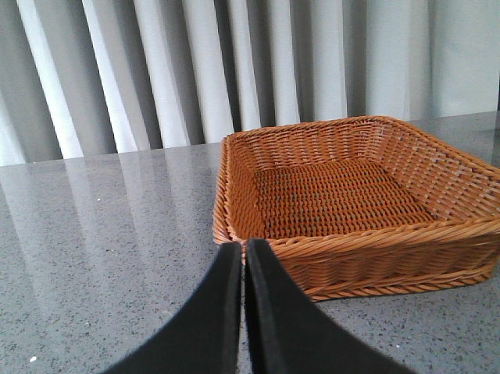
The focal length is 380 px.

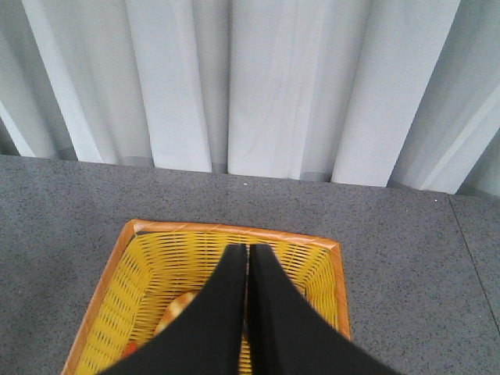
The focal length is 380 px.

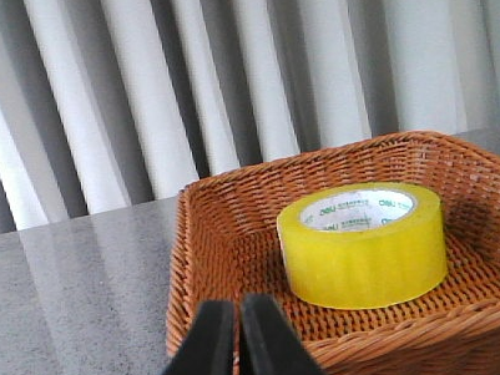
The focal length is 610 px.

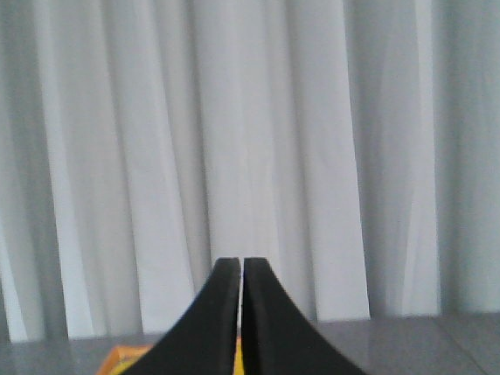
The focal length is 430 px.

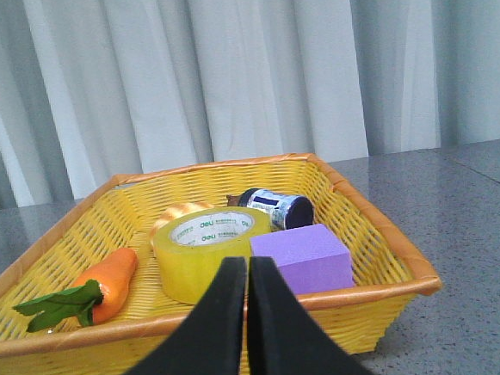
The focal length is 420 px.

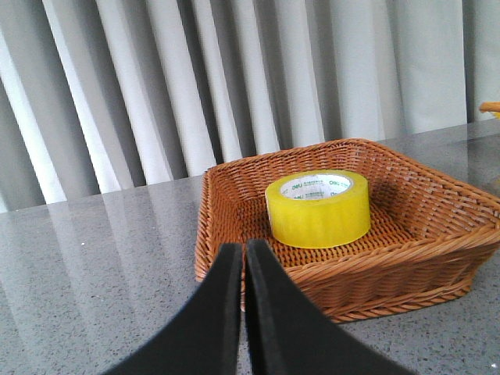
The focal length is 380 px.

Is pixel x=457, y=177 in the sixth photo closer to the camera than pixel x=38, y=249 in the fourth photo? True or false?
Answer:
true
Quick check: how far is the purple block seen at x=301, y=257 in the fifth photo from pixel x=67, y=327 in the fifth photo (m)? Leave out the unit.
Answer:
0.196
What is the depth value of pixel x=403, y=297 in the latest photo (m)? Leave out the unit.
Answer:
0.297
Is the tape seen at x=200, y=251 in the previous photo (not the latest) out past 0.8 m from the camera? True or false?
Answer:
false
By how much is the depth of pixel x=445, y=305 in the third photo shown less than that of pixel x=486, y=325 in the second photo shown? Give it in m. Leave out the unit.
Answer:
0.127
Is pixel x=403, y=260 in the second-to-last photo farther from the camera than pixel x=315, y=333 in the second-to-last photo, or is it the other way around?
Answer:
pixel x=403, y=260 in the second-to-last photo
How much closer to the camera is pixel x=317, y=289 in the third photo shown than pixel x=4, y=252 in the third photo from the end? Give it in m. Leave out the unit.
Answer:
0.345
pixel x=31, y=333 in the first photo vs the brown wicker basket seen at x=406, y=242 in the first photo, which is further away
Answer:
pixel x=31, y=333 in the first photo
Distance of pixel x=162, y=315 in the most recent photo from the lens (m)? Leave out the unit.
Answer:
0.352
